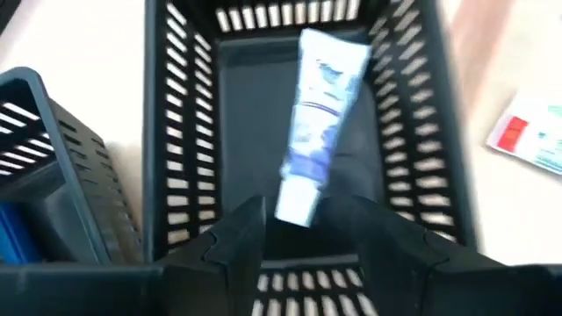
fingertip aim correction toward the toothpaste tube at pixel (335,58) (cm; positive means right and up) ... (+1.6, +5.5)
the black basket at pixel (89,200) lateral offset from jaws (cm; positive means right) ... -8.1
forward gripper travel left to the toothpaste tube at pixel (335,58) (cm) ... 5.9
